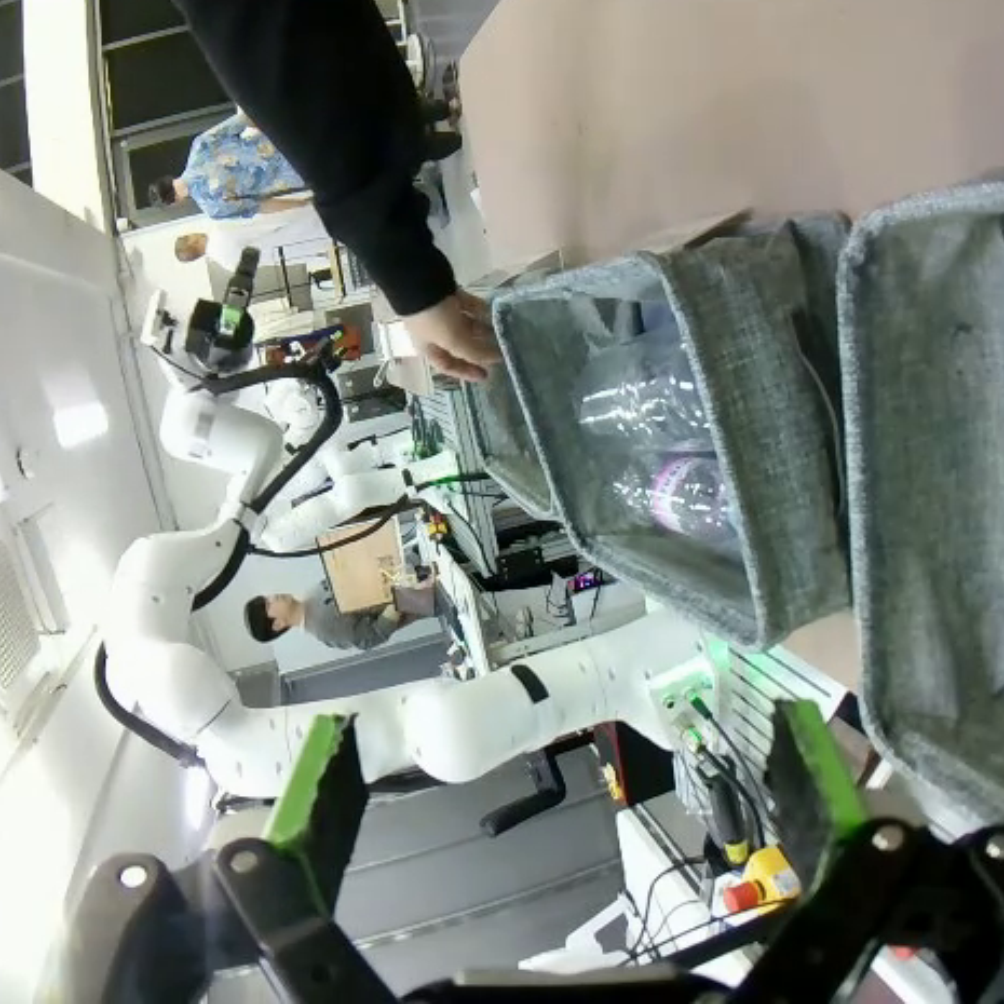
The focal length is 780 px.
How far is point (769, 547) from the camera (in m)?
0.371
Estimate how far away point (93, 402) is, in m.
4.386
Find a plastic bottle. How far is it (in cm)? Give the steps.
Pixel: (640, 398)
Edge pixels: (645, 335), (645, 448)
Size in pixels = 448 − 335 = 113 px
True size ≈ 8.1 cm
Depth = focal length × true size / size in pixels = 780 × 8.1 / 113 = 55.9 cm
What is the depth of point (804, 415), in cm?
36.3
